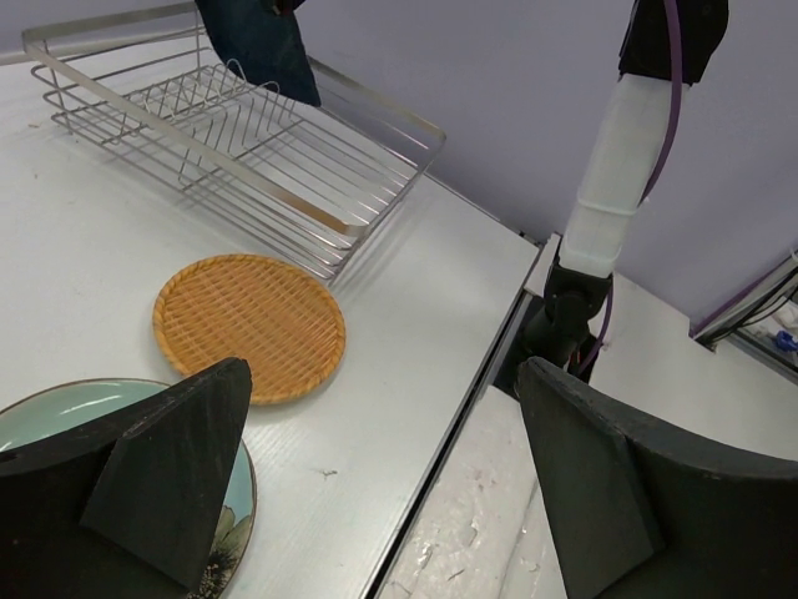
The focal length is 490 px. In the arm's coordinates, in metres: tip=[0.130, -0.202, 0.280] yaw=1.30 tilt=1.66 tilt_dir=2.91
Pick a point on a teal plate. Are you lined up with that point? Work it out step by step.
Teal plate: at (62, 408)
Going straight down, the gripper lands at: (251, 591)
Gap right in the image ~ -0.162 m
Gap up in the image ~ 0.100 m
Image right, in the arm's axes = (cos(yaw), sin(yaw)) = (cos(1.30), sin(1.30)) = (0.267, 0.964)
Image up, in the arm's axes = (-sin(yaw), cos(yaw)) = (-0.964, 0.267)
Move = gap right * image right + gap up * image up = -0.162 * (0.267, 0.964) + 0.100 * (-0.964, 0.267) = (-0.140, -0.129) m
Goal = tip + move = (0.130, -0.202) + (-0.140, -0.129) = (-0.010, -0.331) m
Distance to move = sqrt((-0.140)**2 + (-0.129)**2) = 0.190 m
Lined up (within 0.02 m)? 0.190 >= 0.02, so no
